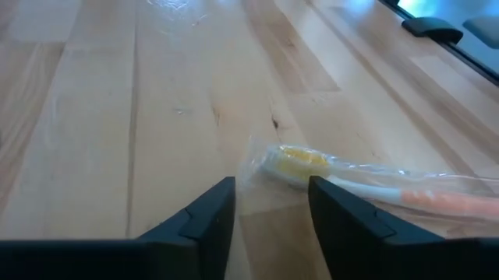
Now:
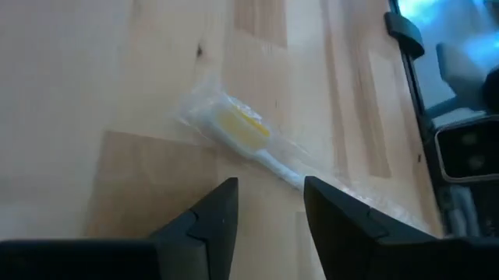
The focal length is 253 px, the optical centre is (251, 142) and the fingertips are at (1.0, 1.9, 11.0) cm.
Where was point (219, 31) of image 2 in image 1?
[281, 102]
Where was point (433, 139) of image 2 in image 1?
out of view
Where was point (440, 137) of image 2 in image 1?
out of view
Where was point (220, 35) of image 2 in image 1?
[283, 104]
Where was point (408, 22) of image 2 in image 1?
[425, 18]
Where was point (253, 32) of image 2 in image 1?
[306, 90]
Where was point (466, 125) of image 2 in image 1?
out of view
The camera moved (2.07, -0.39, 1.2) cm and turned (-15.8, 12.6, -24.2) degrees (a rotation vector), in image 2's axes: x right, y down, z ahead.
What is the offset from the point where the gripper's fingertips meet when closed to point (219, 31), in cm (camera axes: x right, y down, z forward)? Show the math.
Same point in image 1: (281, 102)
Lens distortion: small
Without the rotation = (281, 102) rotated by (15.8, -12.6, 24.2) degrees = (257, 33)
Parallax in x = 257 - 219 = 38 px
Pixels from centre = 257 - 251 = 6 px
Depth = (focal length · move right - pixels from centre · move ahead) / parallax = (253 · 2.07 - 6 · 1.2) / 38 = (523.71 - 7.2) / 38 = 516.51 / 38 = 13.6 cm
Right of the camera = (x - centre x) · depth / focal length = (219 - 251) · 13.6 / 253 = -1.7 cm
Down from the camera = (y - centre y) · depth / focal length = (31 - 142) · 13.6 / 253 = -6.0 cm
Offset = (right, down, depth) - fingertips = (-1.7, -6.0, 13.6) - (1.0, 1.9, 11.0) = (-2.7, -7.9, 2.6) cm
Would closing now pinch that exact spot? no
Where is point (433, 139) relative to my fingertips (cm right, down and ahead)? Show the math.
Same point in image 1: out of view, so can't triangulate
Depth ≈ 20.4 cm
Right of the camera ≈ 14.9 cm
Down from the camera ≈ -0.2 cm
Offset = (right, down, depth) - fingertips = (14.9, -0.2, 20.4) - (1.0, 1.9, 11.0) = (13.9, -2.1, 9.4) cm
Would closing now pinch that exact spot? no
